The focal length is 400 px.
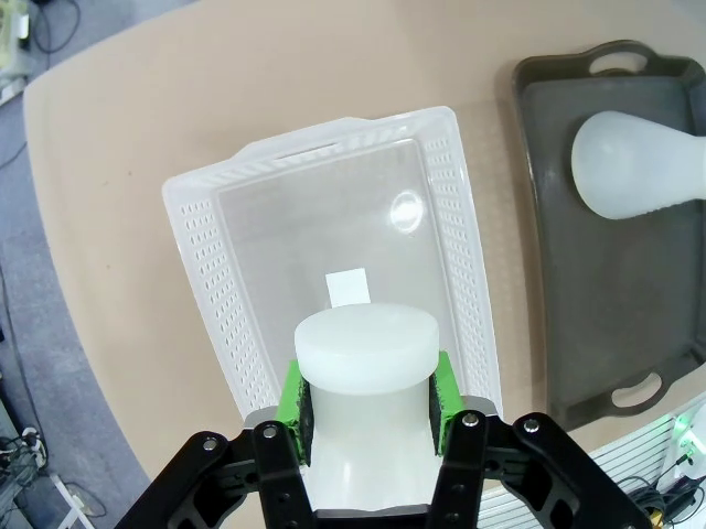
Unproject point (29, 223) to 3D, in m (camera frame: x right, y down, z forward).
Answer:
(-1.153, -0.167, 1.087)

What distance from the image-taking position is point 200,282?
0.906 feet

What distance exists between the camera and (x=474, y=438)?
0.098m

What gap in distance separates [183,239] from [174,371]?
169 mm

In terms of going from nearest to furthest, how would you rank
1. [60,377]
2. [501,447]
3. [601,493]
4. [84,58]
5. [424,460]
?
[601,493], [501,447], [424,460], [84,58], [60,377]

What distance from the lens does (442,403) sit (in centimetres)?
11.7

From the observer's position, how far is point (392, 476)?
0.126 metres

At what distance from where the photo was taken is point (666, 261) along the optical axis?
36.3cm

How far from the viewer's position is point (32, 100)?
0.964 ft

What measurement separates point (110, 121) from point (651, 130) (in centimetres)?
46.8

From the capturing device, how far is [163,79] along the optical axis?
0.304 meters

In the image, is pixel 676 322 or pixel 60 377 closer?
pixel 676 322

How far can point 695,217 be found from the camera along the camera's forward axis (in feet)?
1.152

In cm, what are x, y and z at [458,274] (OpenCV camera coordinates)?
(8.8, 0.4, 32.4)

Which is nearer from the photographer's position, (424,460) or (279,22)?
(424,460)

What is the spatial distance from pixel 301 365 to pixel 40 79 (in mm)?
419

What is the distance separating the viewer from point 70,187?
12.56 inches

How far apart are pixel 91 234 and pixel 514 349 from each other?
0.438m

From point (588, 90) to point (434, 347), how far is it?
0.341 m

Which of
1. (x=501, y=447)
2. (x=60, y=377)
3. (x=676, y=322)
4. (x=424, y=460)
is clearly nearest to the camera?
(x=501, y=447)

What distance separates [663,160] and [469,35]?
7.76 inches

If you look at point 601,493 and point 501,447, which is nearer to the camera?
point 601,493

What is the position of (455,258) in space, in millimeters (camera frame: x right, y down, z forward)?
(84, -10, 323)
